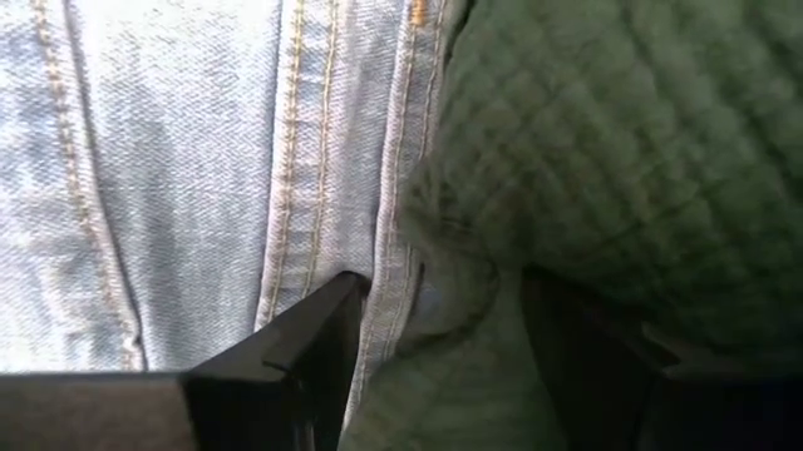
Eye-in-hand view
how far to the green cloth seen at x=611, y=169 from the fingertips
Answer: 54 mm.
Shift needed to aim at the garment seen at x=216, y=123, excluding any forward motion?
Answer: Left: 51 mm / up: 46 mm.
